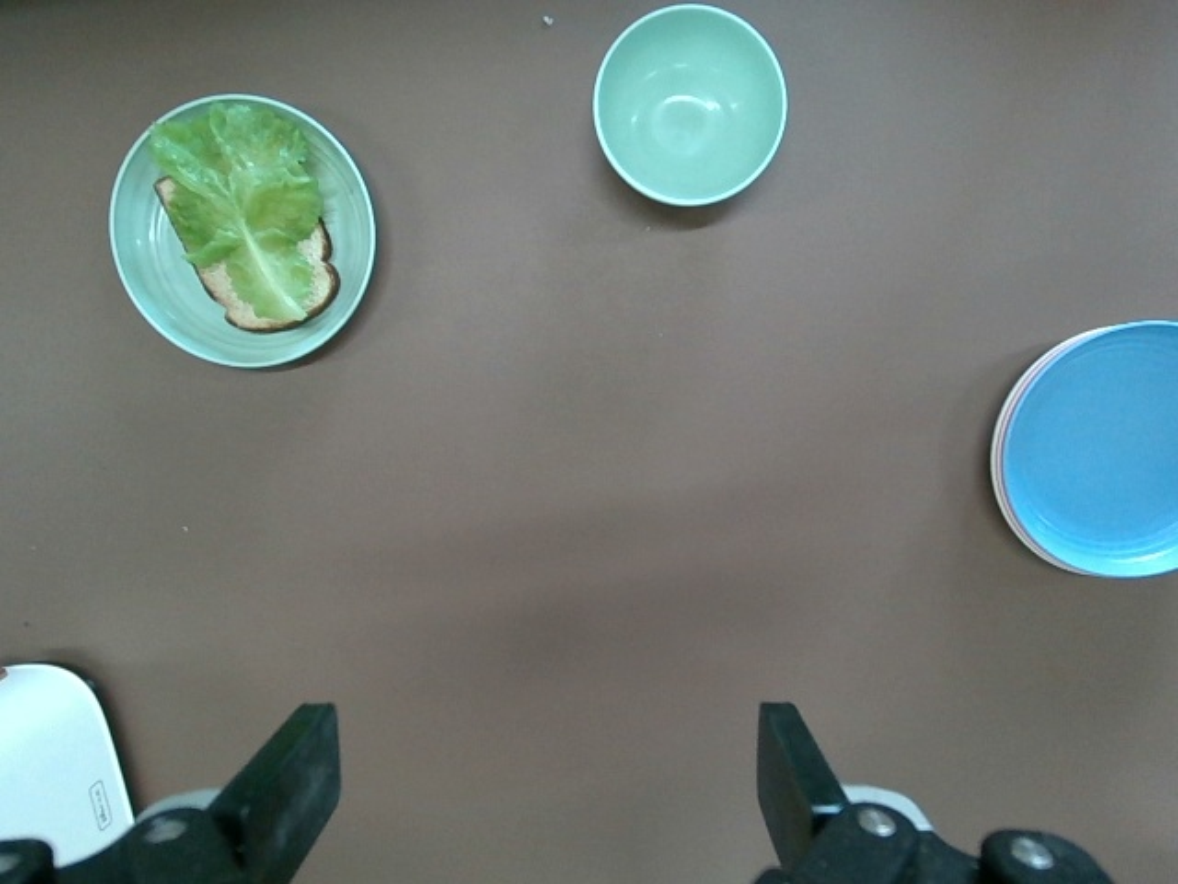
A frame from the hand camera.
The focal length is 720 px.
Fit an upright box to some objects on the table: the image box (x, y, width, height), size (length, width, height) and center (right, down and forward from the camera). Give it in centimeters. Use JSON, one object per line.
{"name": "light green plate", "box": [109, 94, 266, 274], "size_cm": [20.4, 19.7, 1.8], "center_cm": [-26.5, -16.2, 55.1]}

